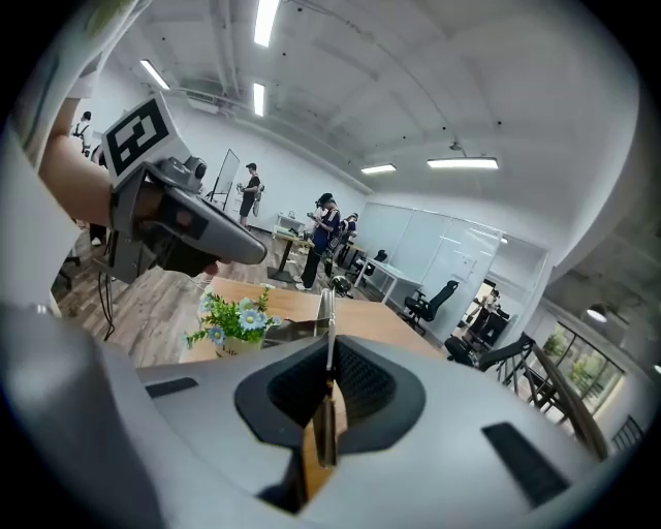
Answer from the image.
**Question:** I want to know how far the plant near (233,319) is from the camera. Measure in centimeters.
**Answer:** 27 centimetres

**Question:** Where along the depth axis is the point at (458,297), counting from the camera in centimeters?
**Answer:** 238 centimetres

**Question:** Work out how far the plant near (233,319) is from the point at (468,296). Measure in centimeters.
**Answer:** 329 centimetres

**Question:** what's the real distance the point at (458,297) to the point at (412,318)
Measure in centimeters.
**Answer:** 96 centimetres

